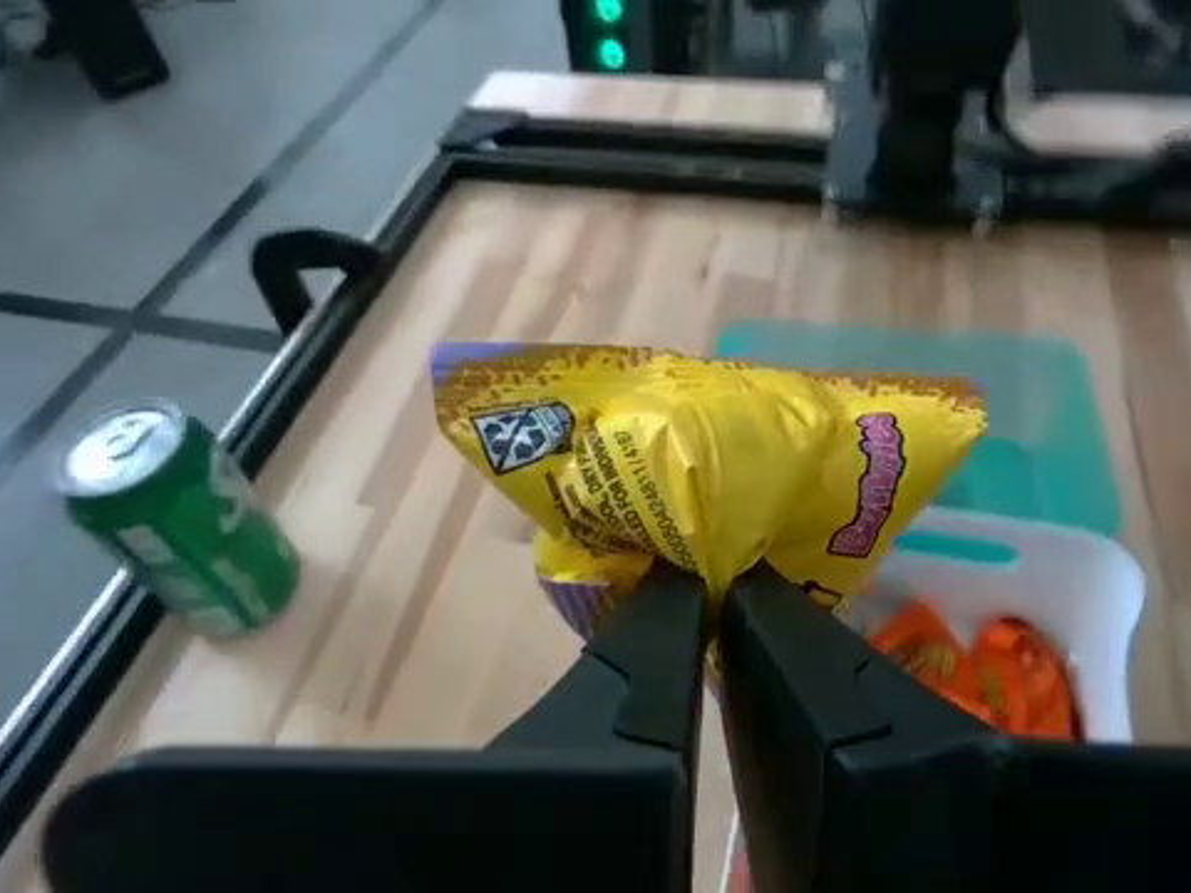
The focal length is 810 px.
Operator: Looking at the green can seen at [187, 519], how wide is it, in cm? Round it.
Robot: roughly 6 cm
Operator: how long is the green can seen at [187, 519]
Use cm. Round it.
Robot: roughly 13 cm
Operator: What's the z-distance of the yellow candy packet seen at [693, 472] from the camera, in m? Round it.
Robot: roughly 0.10 m
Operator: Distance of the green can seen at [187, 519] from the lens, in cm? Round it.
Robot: roughly 35 cm
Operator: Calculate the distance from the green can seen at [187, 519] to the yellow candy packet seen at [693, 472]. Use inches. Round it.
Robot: roughly 13 in
